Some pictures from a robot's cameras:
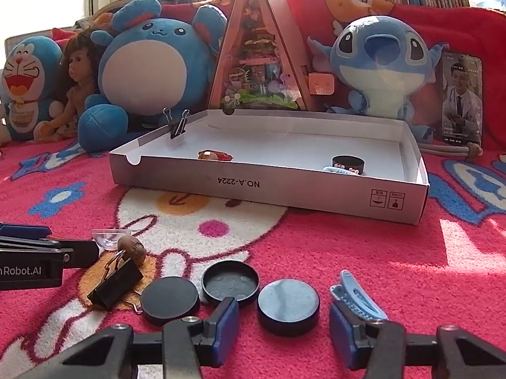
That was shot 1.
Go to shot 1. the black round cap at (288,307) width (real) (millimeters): 32
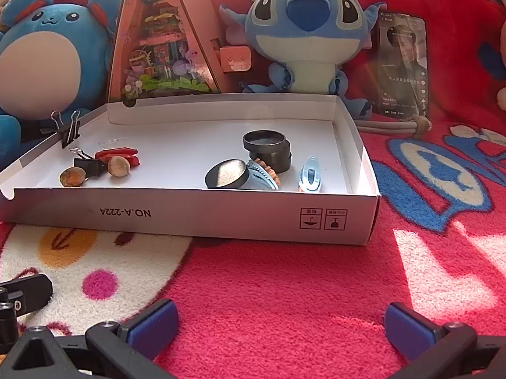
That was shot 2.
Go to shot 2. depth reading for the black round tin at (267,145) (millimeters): 244
